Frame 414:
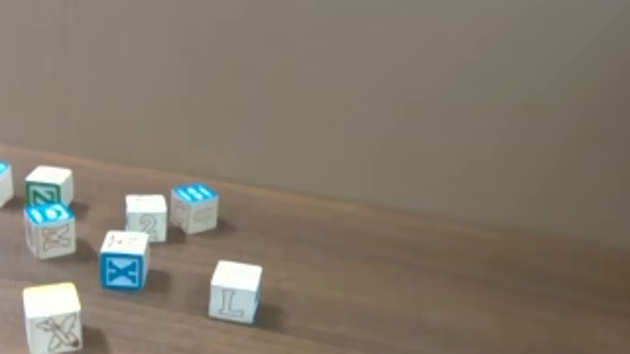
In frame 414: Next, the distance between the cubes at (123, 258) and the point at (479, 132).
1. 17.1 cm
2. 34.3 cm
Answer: 2.
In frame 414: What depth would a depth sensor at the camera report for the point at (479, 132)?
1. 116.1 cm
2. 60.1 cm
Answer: 2.
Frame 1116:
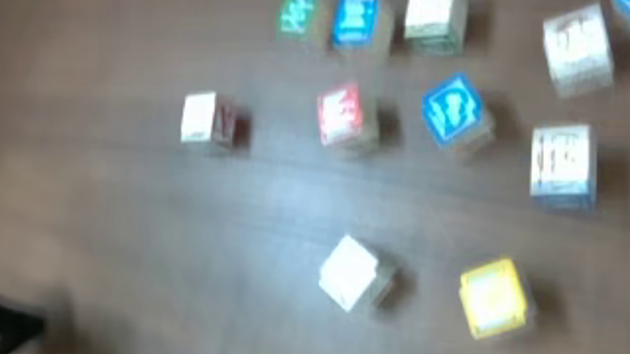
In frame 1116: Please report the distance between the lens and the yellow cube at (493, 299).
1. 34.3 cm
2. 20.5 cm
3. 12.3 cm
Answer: 1.
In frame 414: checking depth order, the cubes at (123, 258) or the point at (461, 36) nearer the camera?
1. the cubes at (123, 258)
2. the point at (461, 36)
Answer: 1.
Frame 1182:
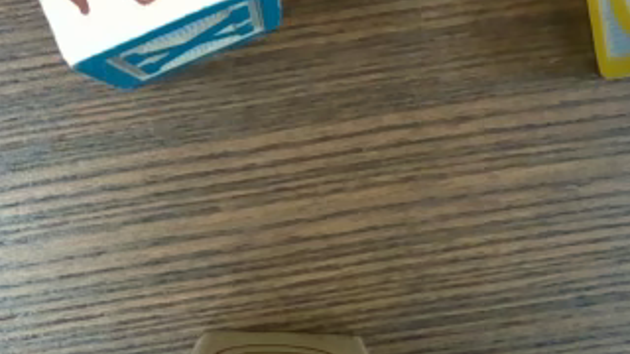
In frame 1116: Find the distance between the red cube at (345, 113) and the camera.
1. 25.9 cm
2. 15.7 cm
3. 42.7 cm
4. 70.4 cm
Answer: 3.
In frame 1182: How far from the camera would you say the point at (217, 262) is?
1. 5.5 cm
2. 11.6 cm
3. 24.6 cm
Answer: 2.
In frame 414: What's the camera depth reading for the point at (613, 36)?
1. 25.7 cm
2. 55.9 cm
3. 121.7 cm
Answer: 2.
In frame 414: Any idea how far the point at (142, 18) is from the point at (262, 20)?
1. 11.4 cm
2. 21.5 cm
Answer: 1.
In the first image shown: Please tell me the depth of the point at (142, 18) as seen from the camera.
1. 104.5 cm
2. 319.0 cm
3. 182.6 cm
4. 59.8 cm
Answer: 4.
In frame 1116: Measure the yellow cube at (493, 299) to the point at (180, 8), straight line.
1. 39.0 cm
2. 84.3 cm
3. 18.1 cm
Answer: 1.
